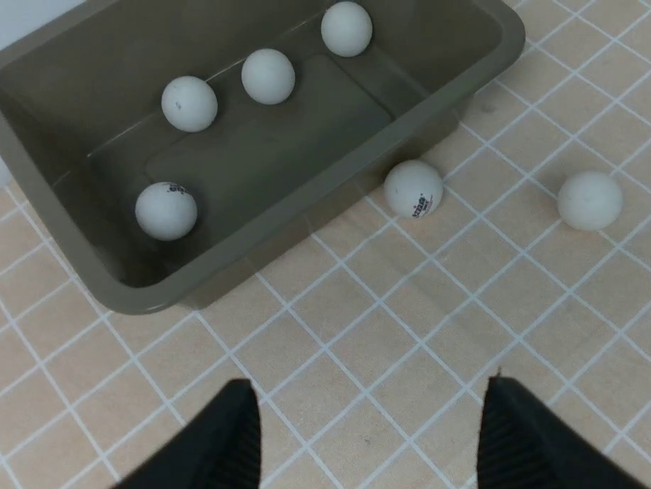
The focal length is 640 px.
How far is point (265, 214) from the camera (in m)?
0.354
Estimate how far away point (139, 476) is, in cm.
8.3
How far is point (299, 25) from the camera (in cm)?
53.6
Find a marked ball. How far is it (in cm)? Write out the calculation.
Pixel: (414, 188)
Endpoints: (387, 204), (439, 173)
Size in pixels = √((439 − 387)² + (204 − 173)²) = 61 px
True size ≈ 4.0 cm
Distance = focal length × true size ÷ size in pixels = 640 × 4.0 ÷ 61 = 42.0 cm
